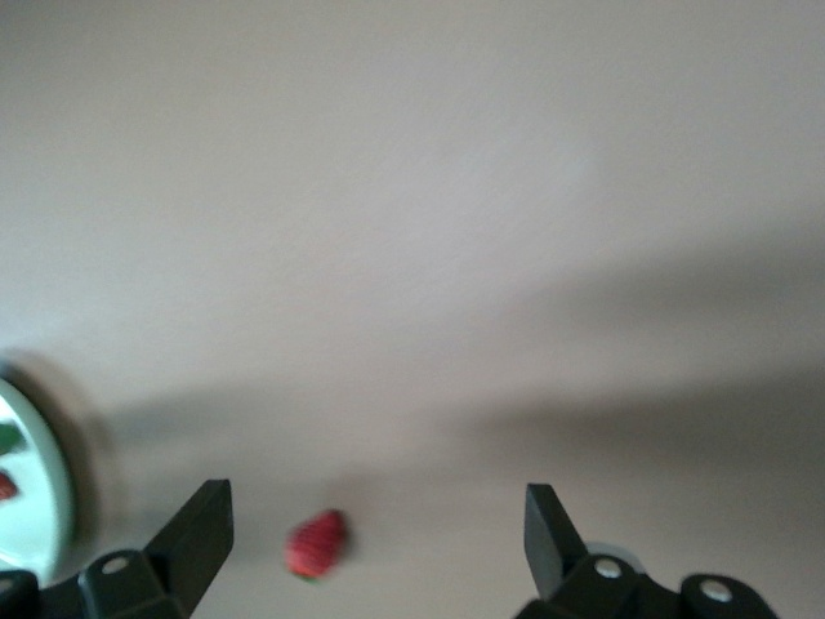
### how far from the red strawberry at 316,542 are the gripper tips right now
Estimated at 14.0 cm.

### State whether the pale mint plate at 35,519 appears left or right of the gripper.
Left, that's it.

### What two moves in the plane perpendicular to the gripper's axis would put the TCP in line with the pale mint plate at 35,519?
It's 27.5 cm left and 12.1 cm down in the gripper's frame.

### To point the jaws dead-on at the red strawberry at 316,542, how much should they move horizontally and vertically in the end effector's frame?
To line the gripper up with the red strawberry at 316,542 in its own frame, it should move 4.4 cm left and 8.2 cm down.

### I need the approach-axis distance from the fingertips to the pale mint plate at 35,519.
Around 20.0 cm forward.

